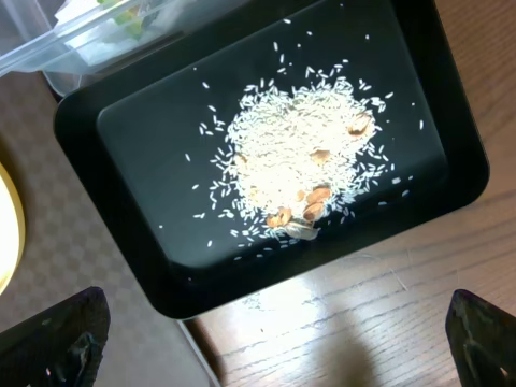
Moving forward 12 cm along where it's aimed, does the hand stay short of the black tray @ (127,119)? (Y/N)
Y

What move in the plane at right angles to the fingers makes the tool tip face the black tray head-on?
Correction is 11.8 cm to the left and 0.8 cm up.

